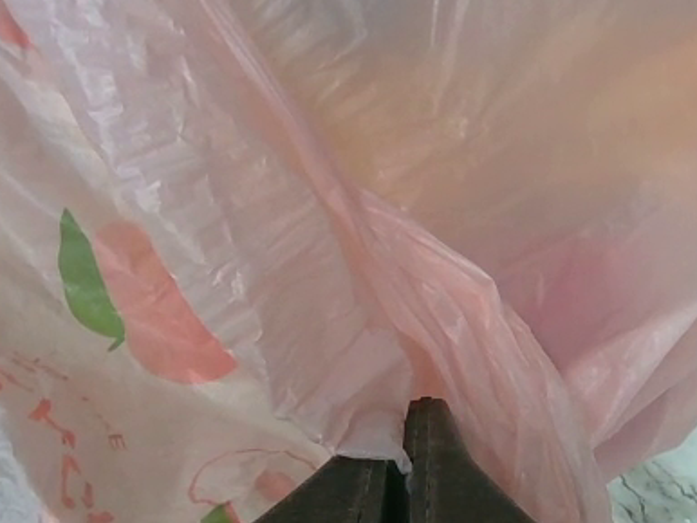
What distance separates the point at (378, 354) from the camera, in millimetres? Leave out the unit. 141
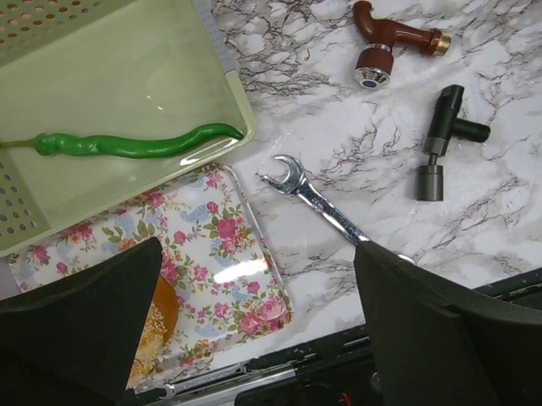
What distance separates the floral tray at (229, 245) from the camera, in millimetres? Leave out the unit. 398
